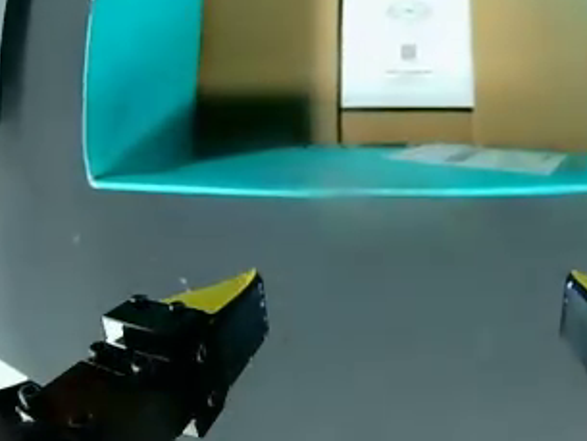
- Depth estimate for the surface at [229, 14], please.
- about 34.7 cm
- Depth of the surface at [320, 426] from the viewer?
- about 42.2 cm
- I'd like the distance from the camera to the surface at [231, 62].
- about 35.6 cm
